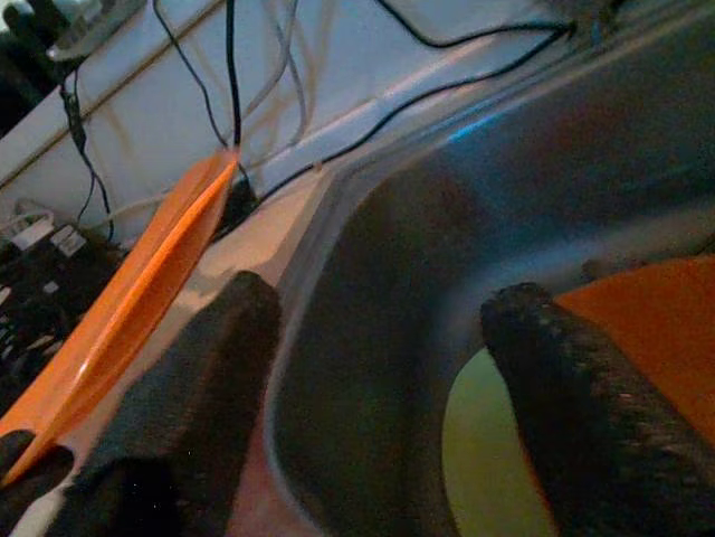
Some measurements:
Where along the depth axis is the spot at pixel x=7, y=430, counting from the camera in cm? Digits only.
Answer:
19.5
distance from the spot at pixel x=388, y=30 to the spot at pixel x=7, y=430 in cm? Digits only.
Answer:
44.4
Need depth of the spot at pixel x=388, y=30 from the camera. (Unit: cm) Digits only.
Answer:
45.5
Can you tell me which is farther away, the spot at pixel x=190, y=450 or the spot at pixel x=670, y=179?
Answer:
spot at pixel x=670, y=179
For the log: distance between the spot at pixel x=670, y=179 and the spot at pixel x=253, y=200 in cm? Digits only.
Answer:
44.5
